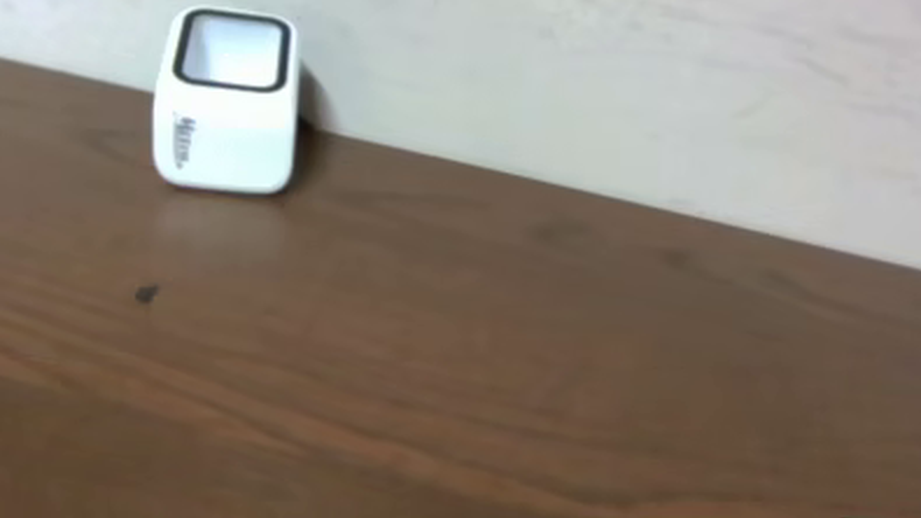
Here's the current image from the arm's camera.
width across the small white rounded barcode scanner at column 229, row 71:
8.6 centimeters.
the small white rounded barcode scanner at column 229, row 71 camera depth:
49.0 centimeters.
